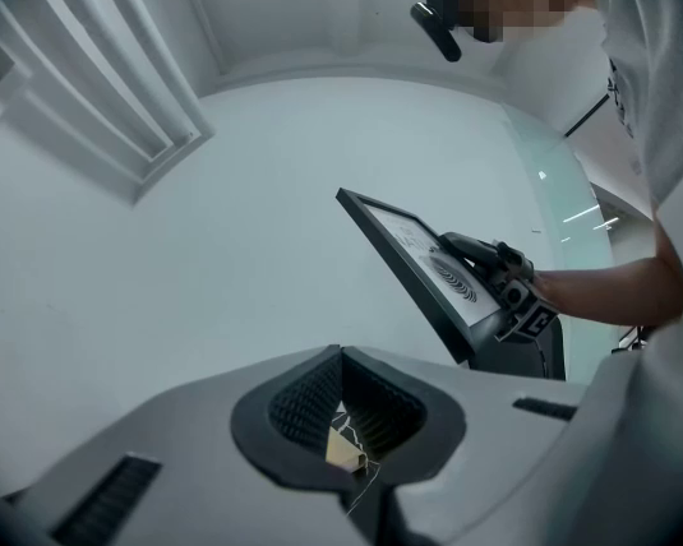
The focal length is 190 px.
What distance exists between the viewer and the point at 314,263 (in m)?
0.750

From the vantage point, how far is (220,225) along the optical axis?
775mm

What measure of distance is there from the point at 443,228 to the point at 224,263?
3.167 ft

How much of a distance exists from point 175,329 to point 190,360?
0.504 feet

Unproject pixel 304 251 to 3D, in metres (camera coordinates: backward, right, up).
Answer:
(-0.757, -0.148, 0.084)

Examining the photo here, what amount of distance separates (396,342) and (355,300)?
0.739 ft

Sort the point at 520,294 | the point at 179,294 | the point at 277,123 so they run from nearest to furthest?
the point at 520,294 < the point at 179,294 < the point at 277,123

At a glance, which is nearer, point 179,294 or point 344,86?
point 179,294

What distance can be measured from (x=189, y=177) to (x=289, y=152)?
1.914 feet

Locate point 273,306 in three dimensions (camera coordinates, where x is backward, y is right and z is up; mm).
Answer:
(-722, -261, -133)

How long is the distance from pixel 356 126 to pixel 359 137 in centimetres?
8.3

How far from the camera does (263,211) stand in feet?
2.578

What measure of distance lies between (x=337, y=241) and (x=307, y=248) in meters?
0.126

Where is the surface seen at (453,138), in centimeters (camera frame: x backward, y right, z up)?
(-86.5, 65.5, 77.0)

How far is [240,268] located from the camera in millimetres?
745

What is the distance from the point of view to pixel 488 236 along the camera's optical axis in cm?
77.5

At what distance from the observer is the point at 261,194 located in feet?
2.623

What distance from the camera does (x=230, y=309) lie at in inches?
28.23

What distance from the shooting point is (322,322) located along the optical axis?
0.715 metres

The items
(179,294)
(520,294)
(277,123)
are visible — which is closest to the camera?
(520,294)

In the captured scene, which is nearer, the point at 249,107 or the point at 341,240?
the point at 341,240

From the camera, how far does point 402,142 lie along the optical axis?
0.852m

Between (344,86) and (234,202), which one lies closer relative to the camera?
(234,202)
